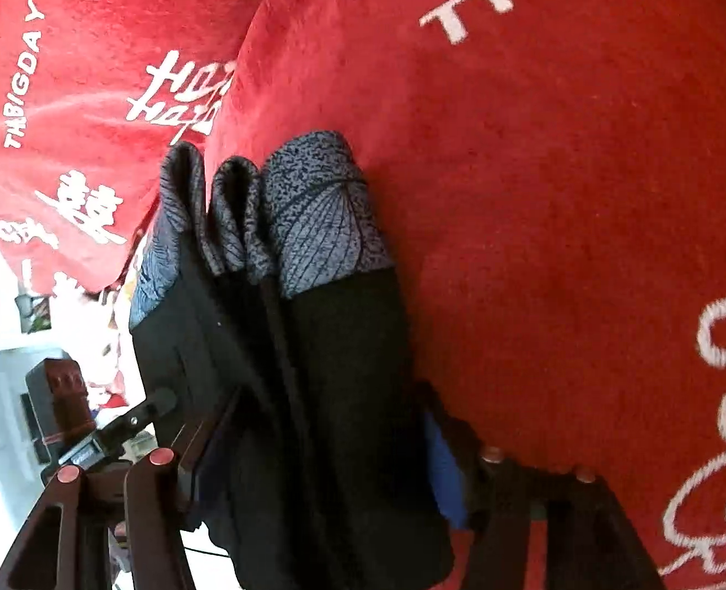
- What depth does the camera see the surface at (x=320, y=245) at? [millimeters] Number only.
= 99
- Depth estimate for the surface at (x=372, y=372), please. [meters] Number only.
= 0.094
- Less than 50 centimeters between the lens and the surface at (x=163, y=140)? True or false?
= true
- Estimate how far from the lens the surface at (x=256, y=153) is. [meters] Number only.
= 0.227
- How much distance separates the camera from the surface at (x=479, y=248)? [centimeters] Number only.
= 10.7
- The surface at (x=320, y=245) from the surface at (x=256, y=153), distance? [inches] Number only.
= 6.7
